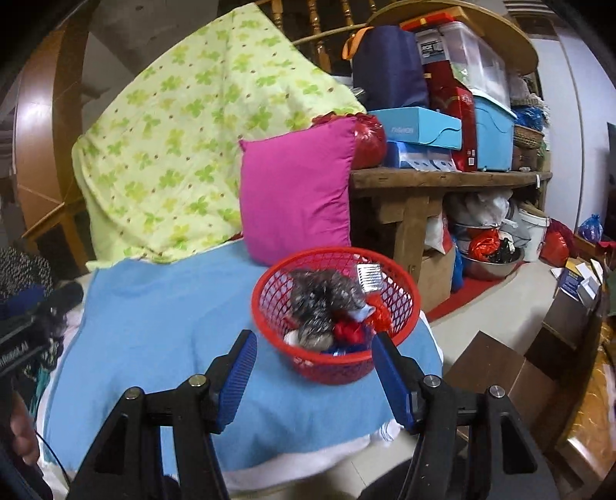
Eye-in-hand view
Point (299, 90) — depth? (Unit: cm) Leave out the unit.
62.8

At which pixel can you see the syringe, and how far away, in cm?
Not in the image.

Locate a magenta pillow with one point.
(297, 196)

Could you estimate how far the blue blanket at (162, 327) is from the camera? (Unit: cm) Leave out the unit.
49.3

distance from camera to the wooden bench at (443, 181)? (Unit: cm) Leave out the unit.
59.2

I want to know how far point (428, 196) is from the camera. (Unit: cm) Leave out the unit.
63.7

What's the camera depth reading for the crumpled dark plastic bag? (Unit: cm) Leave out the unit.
32.4

